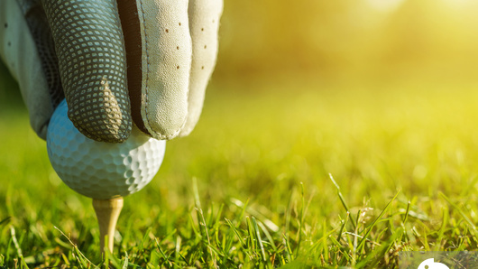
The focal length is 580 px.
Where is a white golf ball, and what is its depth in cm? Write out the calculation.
Location: (101, 159)
Opposite edges: (47, 144), (155, 173)
Span in pixels = √((155 − 47)² + (173 − 144)²) = 112 px
Physical span ≈ 4.0 cm
Distance = focal length × physical span / span in pixels = 580 × 4.0 / 112 = 20.7 cm
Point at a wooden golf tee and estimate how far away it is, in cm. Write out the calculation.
Location: (107, 218)
Opposite edges: (104, 252), (108, 199)
Span in pixels = √((108 − 104)² + (252 − 199)²) = 53 px
Physical span ≈ 2.0 cm
Distance = focal length × physical span / span in pixels = 580 × 2.0 / 53 = 21.9 cm
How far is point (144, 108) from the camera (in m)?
0.200
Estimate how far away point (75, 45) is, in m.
0.189
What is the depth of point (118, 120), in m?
0.193
